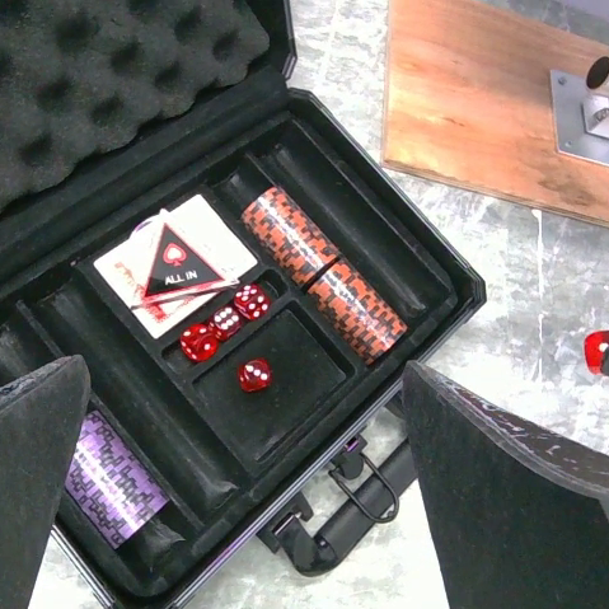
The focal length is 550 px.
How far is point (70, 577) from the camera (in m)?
0.321
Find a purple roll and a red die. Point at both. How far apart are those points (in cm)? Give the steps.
Purple roll: at (109, 476), depth ≈ 30.1 cm
Red die: at (595, 348), depth ≈ 25.7 cm
Gap in the image plane ≈ 25.2 cm
Depth gap = 30.1 − 25.7 = 4.4 cm
Total distance = √(gap in the image plane² + depth gap²) = √(25.2² + 4.4²) = 25.6 cm
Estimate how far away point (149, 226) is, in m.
0.362
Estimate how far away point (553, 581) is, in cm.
7.2
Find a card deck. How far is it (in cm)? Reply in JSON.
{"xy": [206, 228], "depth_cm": 38.4}
